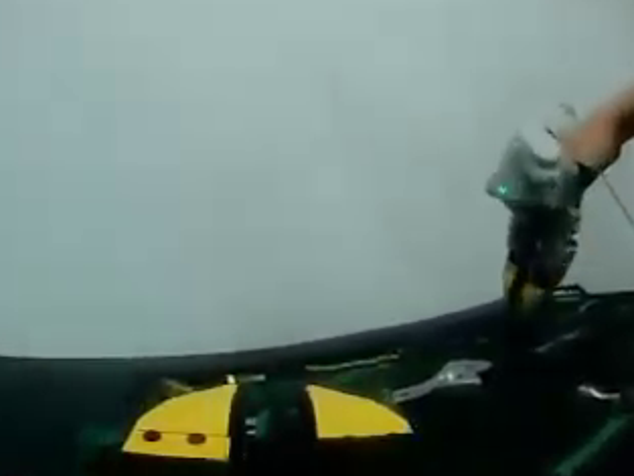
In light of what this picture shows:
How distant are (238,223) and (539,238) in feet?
1.412

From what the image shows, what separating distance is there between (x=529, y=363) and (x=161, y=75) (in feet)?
2.070

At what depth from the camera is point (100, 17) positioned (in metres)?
0.577

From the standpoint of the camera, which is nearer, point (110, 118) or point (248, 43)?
point (110, 118)

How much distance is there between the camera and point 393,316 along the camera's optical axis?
73.9cm

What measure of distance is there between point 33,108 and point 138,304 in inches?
13.72

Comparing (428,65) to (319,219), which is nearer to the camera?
(319,219)

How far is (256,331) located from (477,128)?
594 mm

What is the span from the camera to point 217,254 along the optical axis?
63.5 centimetres

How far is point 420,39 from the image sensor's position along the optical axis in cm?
79.5

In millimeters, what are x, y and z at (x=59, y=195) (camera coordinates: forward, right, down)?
(550, -379, -56)

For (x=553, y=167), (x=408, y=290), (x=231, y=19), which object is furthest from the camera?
(x=408, y=290)

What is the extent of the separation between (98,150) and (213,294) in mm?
280

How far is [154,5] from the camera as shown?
2.009 feet

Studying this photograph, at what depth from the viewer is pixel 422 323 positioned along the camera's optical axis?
27.67 inches

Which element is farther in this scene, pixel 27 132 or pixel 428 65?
pixel 428 65

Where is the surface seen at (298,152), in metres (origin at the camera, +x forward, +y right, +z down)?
(0.692, -0.029, -0.139)

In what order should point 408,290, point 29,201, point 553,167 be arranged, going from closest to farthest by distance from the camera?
1. point 553,167
2. point 29,201
3. point 408,290

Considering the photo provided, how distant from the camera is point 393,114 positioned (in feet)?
2.501

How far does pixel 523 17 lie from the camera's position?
0.929 meters

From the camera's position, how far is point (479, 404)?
23.9 cm

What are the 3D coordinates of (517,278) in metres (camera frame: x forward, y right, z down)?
(0.438, 0.222, 0.048)

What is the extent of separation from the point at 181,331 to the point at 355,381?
0.357m
